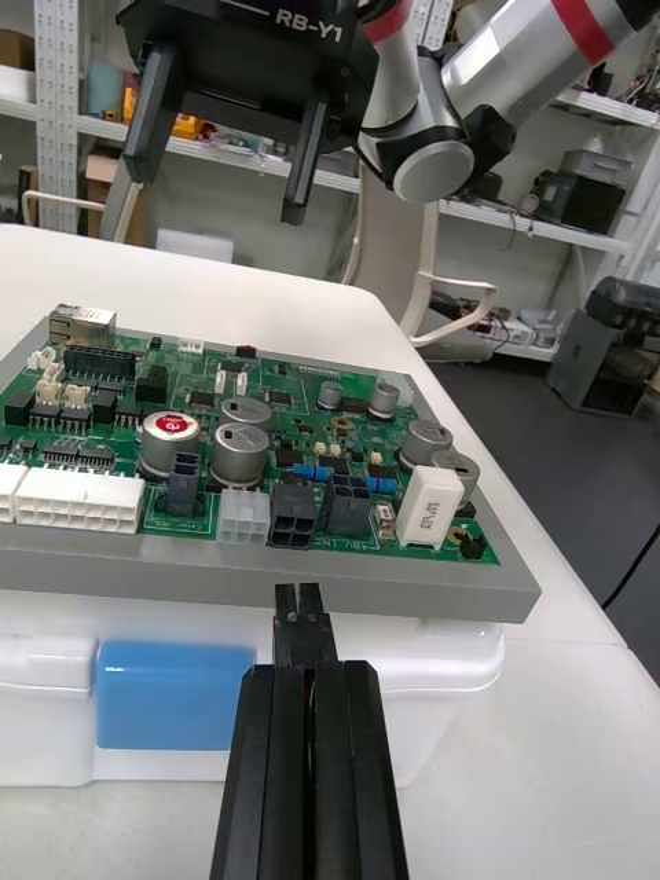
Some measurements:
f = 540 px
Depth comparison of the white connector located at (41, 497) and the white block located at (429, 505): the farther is the white block.
